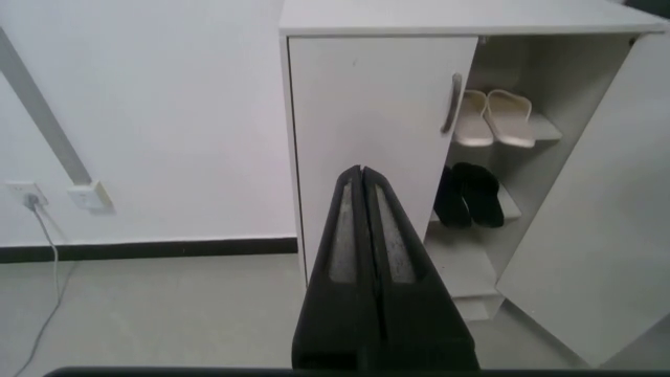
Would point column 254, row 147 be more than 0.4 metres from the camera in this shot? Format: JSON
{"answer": true}
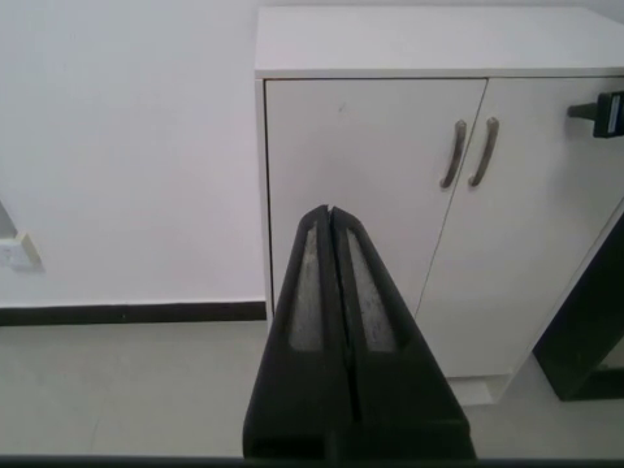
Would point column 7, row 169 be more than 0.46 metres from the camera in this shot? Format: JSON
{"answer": true}
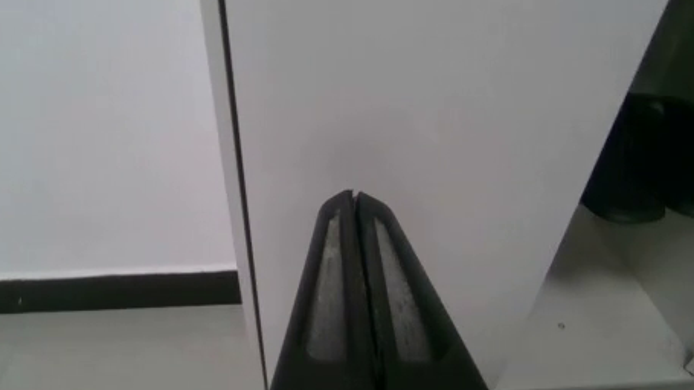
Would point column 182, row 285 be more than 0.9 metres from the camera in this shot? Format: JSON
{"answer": false}
